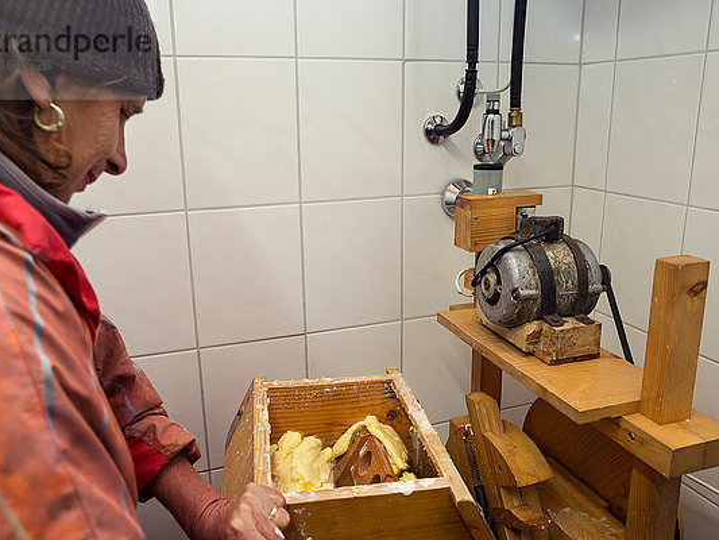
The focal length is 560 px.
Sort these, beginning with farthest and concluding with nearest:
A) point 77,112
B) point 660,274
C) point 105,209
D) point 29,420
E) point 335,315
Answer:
point 335,315 > point 105,209 > point 660,274 > point 77,112 > point 29,420

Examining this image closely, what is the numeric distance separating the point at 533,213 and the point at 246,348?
700 mm

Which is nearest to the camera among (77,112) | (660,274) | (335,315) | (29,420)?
(29,420)

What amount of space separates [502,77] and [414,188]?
13.6 inches

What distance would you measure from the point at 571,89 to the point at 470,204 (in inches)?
24.0

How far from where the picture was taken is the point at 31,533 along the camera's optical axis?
0.34m

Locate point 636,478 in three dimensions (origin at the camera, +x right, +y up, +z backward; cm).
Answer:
(41, -31, -83)

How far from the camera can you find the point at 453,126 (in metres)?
1.27

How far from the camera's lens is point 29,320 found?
0.36m

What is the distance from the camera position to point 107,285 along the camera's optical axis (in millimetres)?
1164

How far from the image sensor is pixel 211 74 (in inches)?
44.7

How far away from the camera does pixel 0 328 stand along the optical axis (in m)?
0.34

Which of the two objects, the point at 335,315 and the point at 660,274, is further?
the point at 335,315

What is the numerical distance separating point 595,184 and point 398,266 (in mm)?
556

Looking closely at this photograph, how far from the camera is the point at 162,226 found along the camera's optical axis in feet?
3.86

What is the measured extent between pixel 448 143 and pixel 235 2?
564 mm

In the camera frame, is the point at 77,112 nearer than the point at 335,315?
Yes

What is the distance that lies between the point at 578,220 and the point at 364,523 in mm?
1057

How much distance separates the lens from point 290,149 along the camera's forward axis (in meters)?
1.23

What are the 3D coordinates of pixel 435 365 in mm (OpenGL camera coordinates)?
(198, -250, -1472)

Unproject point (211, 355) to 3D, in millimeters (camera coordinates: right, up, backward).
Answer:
(-337, -195, -1272)

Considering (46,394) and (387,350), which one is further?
(387,350)

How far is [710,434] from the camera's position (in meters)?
0.77
